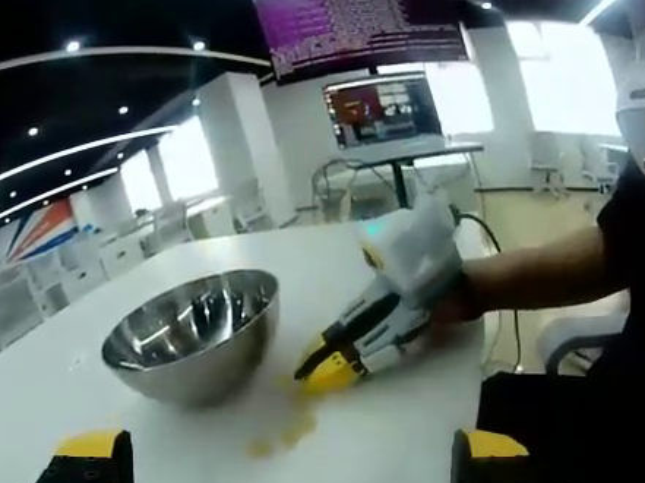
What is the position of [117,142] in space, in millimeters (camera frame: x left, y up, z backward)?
(3620, 1959, -4577)

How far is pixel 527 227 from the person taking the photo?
8.408 feet

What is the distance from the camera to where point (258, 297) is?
34.2cm

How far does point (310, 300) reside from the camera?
0.457 m

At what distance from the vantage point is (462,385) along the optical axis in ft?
0.752

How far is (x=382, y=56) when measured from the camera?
82.8cm

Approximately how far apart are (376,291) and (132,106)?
496.8cm

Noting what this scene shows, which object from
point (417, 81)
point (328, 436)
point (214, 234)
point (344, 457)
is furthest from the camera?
point (214, 234)

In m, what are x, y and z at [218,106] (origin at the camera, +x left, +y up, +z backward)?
(1.476, 2.069, -4.157)

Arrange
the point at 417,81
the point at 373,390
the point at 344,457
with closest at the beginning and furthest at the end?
the point at 344,457 → the point at 373,390 → the point at 417,81

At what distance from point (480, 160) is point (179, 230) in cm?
394.0

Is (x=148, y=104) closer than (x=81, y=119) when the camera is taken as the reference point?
No

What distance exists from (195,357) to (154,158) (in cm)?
576.4

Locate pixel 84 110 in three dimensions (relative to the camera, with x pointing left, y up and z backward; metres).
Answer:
(3.119, 1.957, -3.035)

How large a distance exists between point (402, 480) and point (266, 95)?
5.388 meters

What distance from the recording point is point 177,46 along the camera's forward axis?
9.137 feet

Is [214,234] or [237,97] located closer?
[214,234]

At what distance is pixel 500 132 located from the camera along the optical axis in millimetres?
3667

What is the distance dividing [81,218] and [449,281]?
22.095ft

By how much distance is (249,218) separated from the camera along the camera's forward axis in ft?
13.063

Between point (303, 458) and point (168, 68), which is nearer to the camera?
point (303, 458)

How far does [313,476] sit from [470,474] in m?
0.154

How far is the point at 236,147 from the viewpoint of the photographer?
4.255 meters
